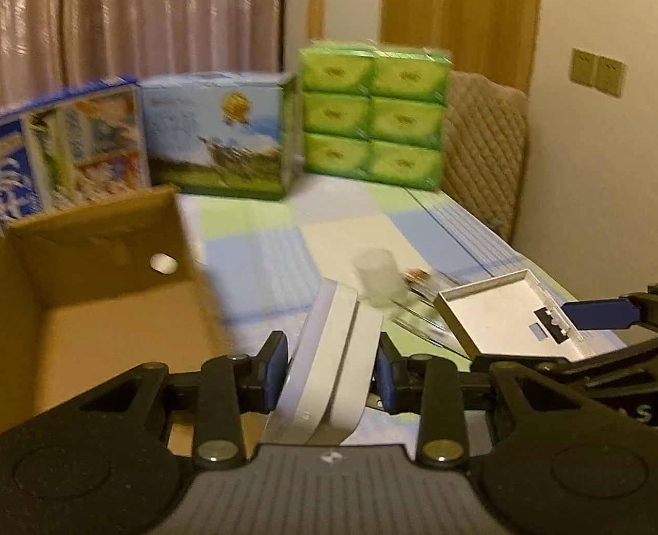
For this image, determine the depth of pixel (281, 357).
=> The depth is 126 mm.
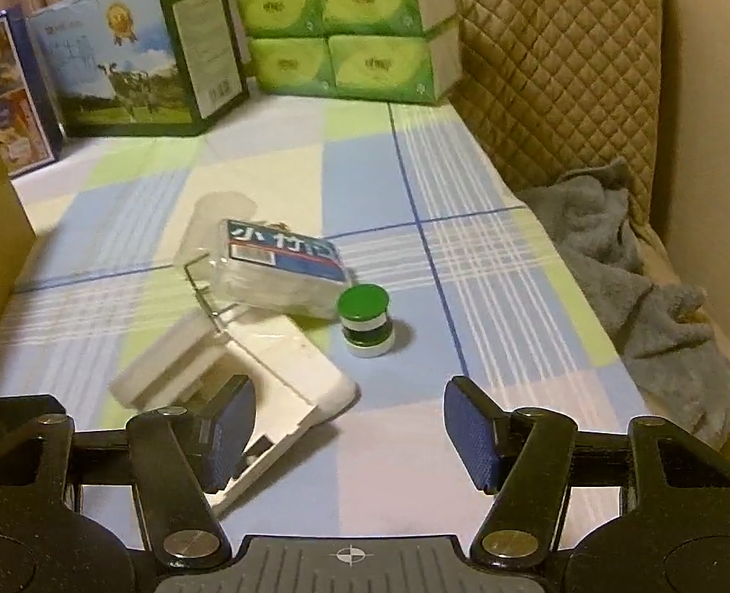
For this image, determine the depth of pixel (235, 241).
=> The depth is 329 mm.
